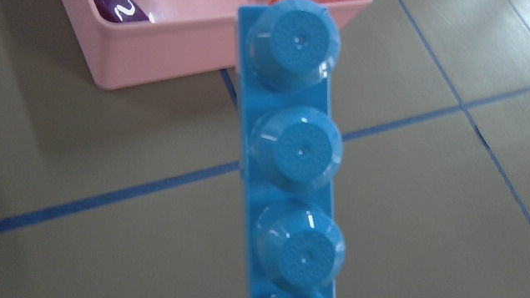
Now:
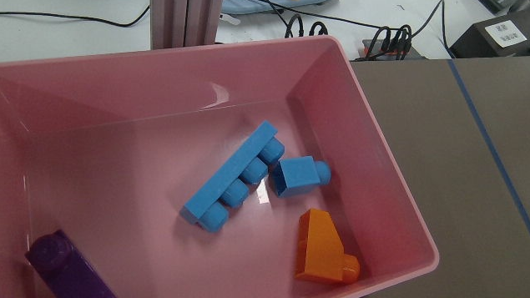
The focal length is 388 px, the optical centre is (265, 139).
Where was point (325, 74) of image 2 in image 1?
out of view
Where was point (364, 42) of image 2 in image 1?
out of view
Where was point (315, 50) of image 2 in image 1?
out of view
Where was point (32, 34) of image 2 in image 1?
out of view
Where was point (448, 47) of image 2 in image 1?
out of view
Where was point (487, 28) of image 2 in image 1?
out of view
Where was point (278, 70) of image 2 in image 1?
out of view
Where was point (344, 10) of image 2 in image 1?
out of view
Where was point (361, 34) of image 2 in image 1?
out of view
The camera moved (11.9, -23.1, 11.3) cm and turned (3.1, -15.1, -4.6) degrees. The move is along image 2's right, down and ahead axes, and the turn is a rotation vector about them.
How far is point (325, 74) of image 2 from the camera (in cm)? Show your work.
In image 1: out of view, so can't triangulate
Depth ≈ 42.5 cm
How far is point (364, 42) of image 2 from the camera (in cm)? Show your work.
In image 1: out of view, so can't triangulate
Depth ≈ 68.7 cm
